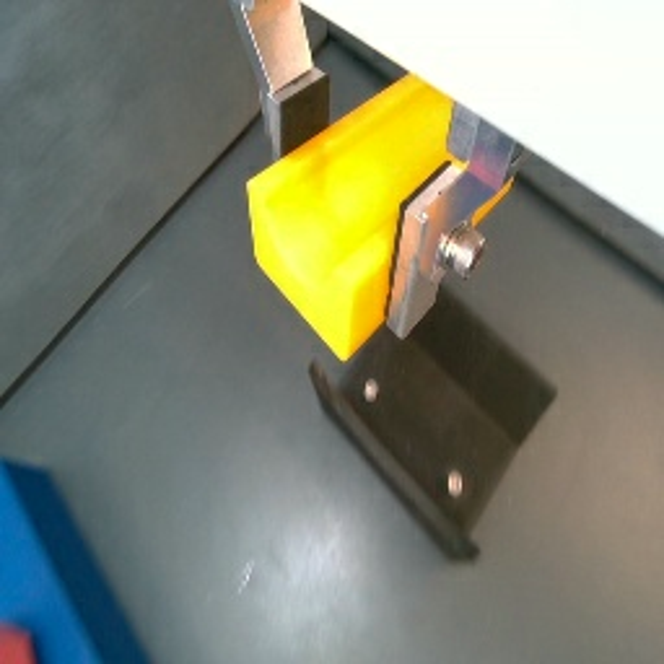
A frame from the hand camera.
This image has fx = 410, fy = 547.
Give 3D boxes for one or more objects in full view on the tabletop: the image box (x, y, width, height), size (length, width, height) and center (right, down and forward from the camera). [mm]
1. black metal bracket: [309, 288, 246, 272], [118, 108, 65], [67, 34, 274] mm

